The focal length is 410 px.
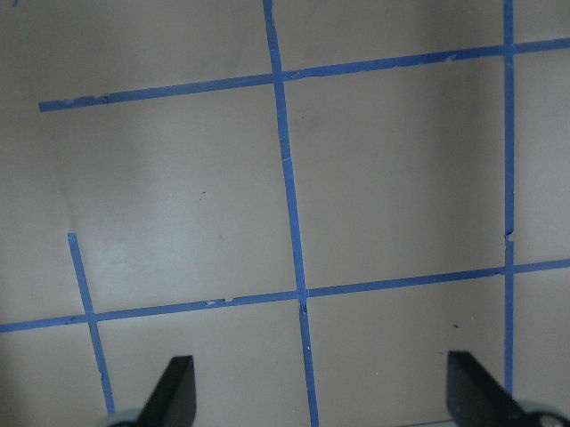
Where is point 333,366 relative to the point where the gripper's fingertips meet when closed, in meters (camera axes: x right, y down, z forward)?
(0.044, 0.126, 0.339)

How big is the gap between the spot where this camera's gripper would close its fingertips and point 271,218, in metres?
0.305

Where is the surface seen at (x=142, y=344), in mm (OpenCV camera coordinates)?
(-171, 156, 490)

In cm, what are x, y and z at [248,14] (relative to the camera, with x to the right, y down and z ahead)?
(-3.9, -19.9, 41.4)

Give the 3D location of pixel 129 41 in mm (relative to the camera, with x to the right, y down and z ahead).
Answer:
(-159, -175, 419)

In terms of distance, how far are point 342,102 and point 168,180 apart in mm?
203

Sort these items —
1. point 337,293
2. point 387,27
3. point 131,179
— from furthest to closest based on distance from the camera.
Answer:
point 337,293 > point 131,179 > point 387,27

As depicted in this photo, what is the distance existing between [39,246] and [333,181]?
0.336 metres

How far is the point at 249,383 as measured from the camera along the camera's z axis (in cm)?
50.3

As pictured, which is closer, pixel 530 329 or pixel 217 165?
pixel 217 165

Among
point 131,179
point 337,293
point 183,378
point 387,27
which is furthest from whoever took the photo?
point 337,293

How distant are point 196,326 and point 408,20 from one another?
1.327 ft

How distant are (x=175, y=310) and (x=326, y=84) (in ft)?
1.000

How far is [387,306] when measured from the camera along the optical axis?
0.483m

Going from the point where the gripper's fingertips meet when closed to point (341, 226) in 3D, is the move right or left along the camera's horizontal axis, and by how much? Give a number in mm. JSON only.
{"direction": "right", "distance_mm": 49}

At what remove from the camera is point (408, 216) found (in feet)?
1.511

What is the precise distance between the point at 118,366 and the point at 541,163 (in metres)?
0.538

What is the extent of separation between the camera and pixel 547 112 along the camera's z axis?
43.8 centimetres

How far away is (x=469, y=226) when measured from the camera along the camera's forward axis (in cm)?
46.4

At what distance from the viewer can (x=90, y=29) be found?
1.366 ft

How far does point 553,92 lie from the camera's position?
43.3cm

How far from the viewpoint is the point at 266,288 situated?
0.477m

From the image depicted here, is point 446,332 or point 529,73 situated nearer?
point 529,73

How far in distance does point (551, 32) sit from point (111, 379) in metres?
0.623

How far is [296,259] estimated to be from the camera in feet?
1.542

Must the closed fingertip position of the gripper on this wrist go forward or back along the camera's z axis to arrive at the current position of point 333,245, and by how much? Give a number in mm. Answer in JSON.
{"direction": "forward", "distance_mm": 307}

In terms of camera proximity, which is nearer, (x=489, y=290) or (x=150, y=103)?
(x=150, y=103)
